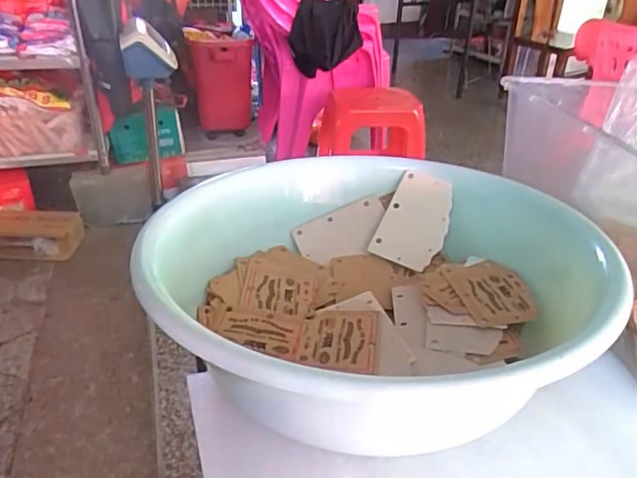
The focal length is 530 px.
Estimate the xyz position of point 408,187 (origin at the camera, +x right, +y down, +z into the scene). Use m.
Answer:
(0.080, -0.046, 0.477)

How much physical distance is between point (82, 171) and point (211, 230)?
1.702 metres

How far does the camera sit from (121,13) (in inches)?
72.87

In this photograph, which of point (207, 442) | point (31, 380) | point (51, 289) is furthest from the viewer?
point (51, 289)

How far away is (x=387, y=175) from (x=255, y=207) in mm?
123

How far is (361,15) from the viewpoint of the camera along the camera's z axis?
6.363 feet

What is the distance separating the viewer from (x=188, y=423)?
126.9 cm

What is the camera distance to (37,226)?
189.2 cm

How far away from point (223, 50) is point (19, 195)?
36.87 inches

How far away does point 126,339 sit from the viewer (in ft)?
4.989

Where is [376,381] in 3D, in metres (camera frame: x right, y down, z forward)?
(0.025, 0.060, 0.227)

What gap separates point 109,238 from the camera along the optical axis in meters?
1.959

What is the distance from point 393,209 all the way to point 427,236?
41 millimetres

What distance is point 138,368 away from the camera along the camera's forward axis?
1430mm

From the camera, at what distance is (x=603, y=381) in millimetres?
359

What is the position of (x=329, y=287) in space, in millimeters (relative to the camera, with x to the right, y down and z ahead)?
(9, 39, 434)

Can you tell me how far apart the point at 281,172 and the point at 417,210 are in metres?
0.124

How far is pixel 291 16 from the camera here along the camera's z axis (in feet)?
6.535

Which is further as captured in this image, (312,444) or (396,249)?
(396,249)

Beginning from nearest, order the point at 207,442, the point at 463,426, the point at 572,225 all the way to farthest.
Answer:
1. the point at 463,426
2. the point at 207,442
3. the point at 572,225

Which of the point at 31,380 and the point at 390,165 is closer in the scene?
the point at 390,165

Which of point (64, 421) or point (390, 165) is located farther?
point (64, 421)

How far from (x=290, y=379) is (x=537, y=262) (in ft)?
0.815
